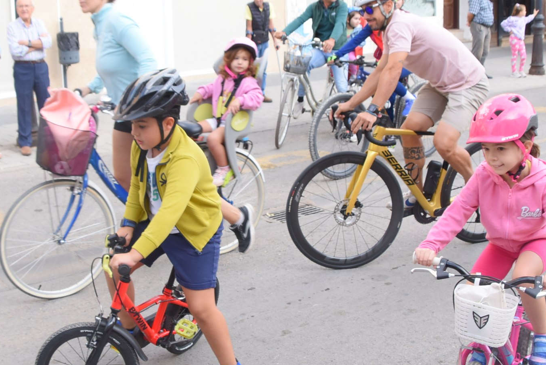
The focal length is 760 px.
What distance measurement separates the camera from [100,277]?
5.12 m

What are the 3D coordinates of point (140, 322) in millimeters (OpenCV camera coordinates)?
(-597, 628, 3459)

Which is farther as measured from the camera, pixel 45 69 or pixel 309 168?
pixel 45 69

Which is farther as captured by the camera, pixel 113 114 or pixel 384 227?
pixel 384 227

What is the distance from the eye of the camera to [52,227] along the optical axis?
15.3 ft

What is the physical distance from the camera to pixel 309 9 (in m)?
9.14

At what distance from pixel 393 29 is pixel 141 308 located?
2699 mm

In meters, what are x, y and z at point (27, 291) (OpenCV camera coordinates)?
(-1.51, 0.67, 4.68)

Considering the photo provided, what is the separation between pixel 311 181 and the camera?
197 inches

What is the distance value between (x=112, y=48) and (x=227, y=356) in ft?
7.83

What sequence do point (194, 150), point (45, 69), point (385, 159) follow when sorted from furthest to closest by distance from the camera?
point (45, 69) > point (385, 159) > point (194, 150)

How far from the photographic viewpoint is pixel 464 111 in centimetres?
525

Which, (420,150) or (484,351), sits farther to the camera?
(420,150)

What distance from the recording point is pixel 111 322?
3.24m

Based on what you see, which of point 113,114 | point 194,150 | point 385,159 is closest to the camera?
point 194,150

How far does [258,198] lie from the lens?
584 centimetres

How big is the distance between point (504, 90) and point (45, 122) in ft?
35.6

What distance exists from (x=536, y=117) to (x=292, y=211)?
2.09 metres

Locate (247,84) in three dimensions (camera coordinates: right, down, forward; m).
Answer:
(-0.18, -0.69, 5.33)

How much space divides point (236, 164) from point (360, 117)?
105cm

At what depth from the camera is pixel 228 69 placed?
5.41 m

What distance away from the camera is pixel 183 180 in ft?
10.5

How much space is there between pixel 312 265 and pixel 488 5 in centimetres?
1040
